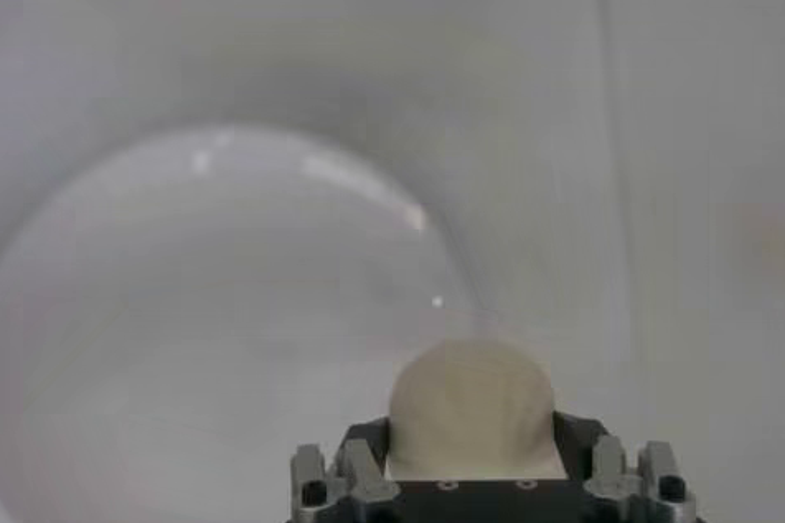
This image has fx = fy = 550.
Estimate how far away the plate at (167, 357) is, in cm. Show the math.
True span ~ 22.6 cm
Edge pixels: (30, 224), (324, 445)
Apparent span = sqrt((324 - 30)**2 + (445 - 224)**2) = 368 px
Distance = focal length * true span / apparent span = 550 * 22.6 / 368 = 33.8 cm
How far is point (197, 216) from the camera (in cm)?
35.7
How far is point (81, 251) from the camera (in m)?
0.328
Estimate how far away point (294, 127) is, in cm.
38.7
